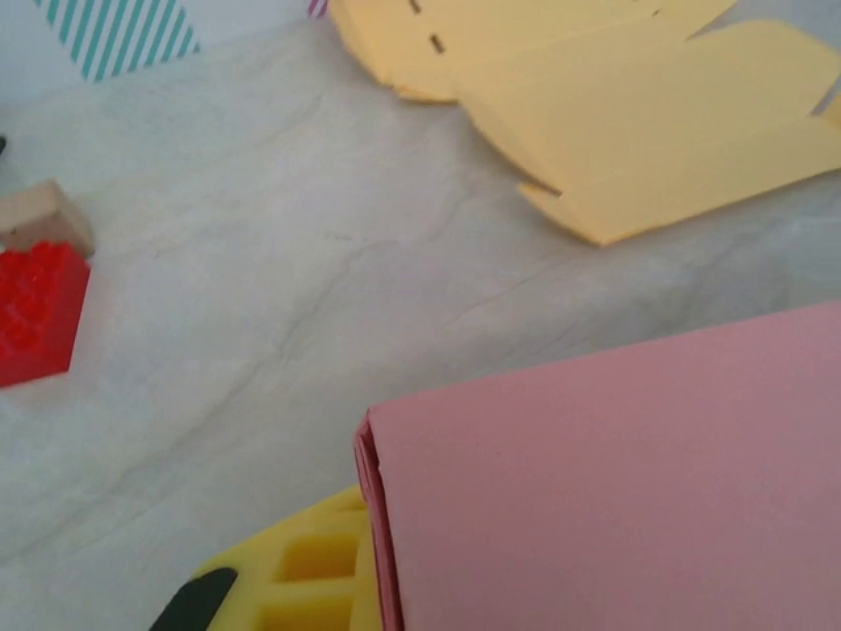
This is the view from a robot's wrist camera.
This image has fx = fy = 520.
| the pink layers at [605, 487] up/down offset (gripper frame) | Up by 3 centimeters |
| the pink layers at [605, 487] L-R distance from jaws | Right by 2 centimeters |
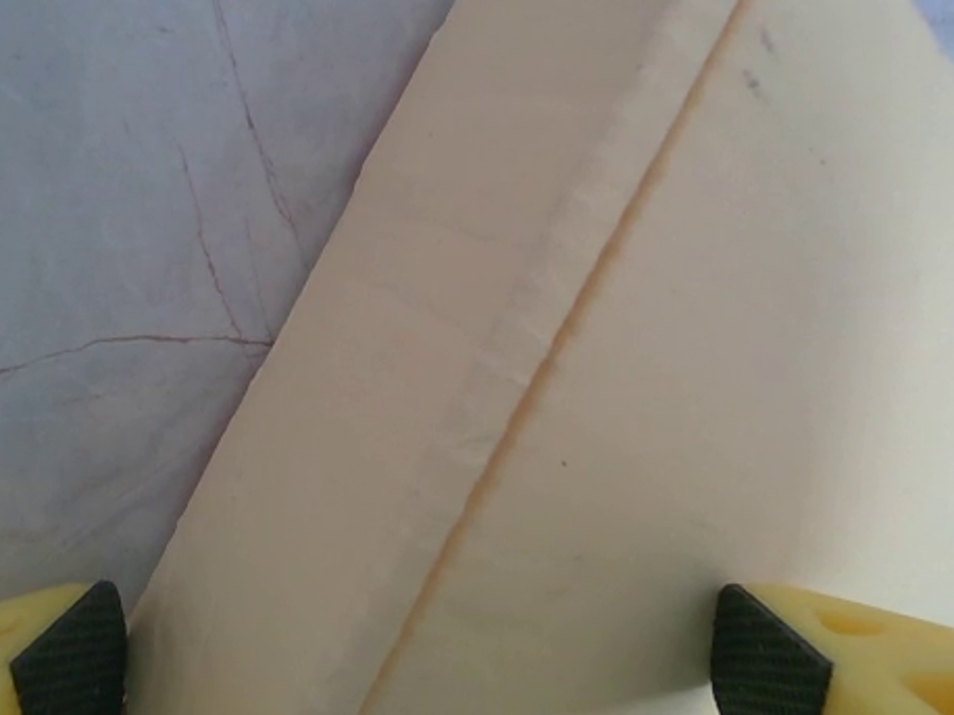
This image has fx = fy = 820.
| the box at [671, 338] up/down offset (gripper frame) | Up by 4 centimeters |
